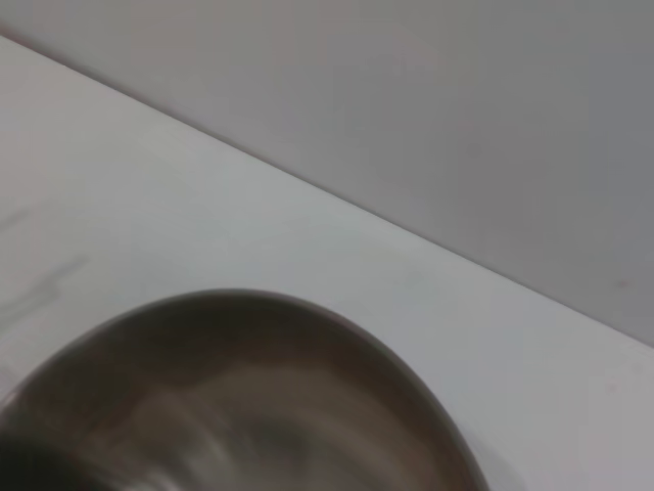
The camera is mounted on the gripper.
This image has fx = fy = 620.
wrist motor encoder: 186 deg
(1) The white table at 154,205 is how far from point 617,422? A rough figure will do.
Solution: About 345 millimetres, straight-line.
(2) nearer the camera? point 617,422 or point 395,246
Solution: Point 617,422 sits closer.
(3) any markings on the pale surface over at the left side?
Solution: Yes, there are some faint grey, blurry streaks there.
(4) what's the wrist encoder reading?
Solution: The wrist encoder reads 186 deg.
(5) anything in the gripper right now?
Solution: Nothing that can be seen
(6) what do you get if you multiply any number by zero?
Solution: Always zero
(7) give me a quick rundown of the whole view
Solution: A round, dark brownish-grey, shiny object that looks like a metal bowl is cut off by the bottom edge. It sits on a plain white surface, with a grey area beyond a diagonal edge at the top. The picture is somewhat blurry.
